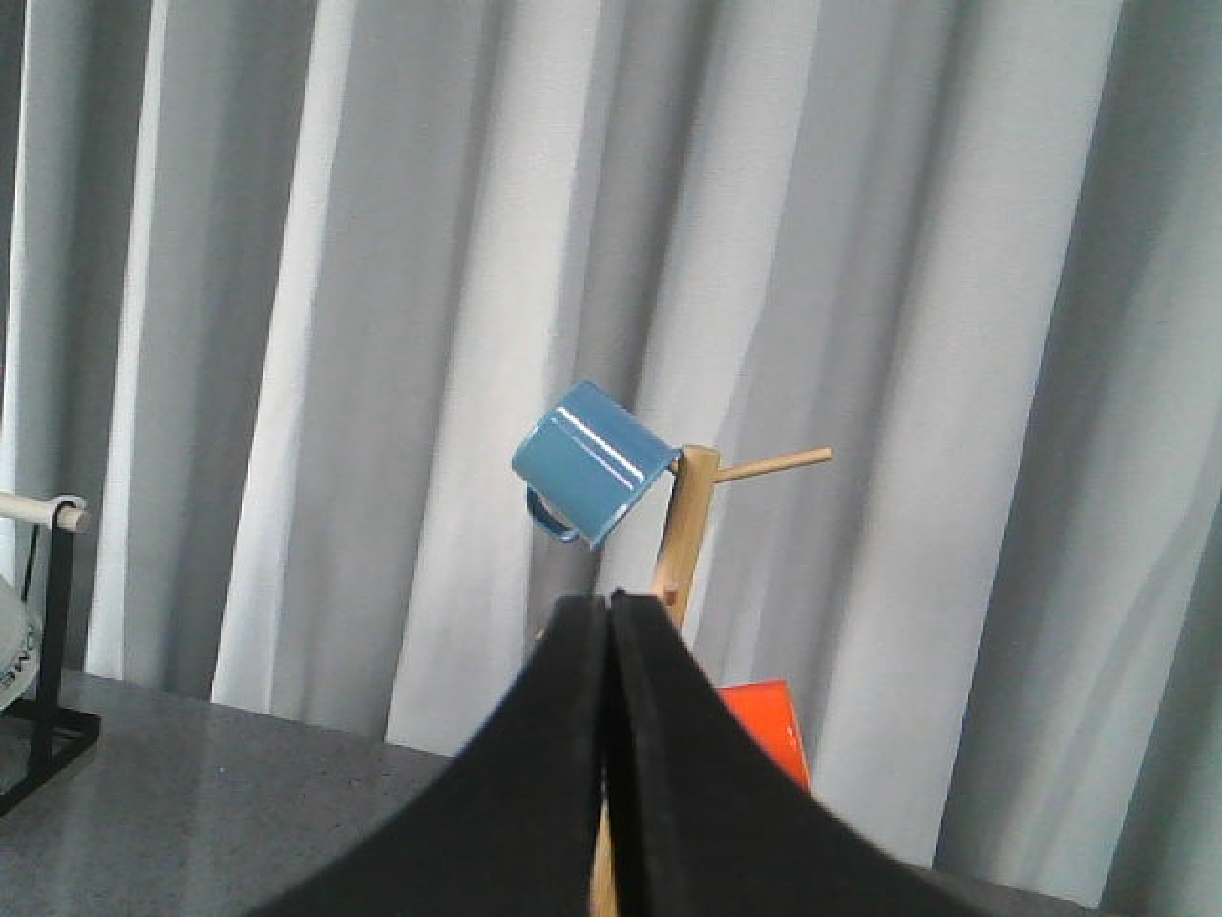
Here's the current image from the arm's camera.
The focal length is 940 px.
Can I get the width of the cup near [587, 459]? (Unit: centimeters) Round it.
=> 7 cm
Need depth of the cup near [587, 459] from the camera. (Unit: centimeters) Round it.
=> 49 cm
